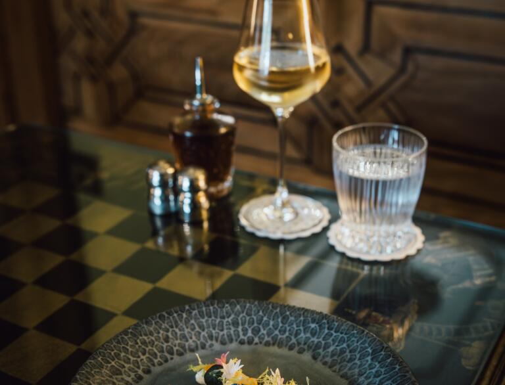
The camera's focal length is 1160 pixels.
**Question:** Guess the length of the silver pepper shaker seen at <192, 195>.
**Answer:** around 5.4 cm

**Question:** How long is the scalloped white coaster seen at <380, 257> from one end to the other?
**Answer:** around 8.5 cm

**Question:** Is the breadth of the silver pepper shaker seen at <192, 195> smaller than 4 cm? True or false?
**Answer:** true

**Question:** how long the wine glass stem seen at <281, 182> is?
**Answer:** around 10.5 cm

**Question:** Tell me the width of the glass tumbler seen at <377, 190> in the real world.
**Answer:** around 7.7 cm

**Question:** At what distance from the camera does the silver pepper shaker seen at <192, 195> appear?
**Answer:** around 113.8 cm

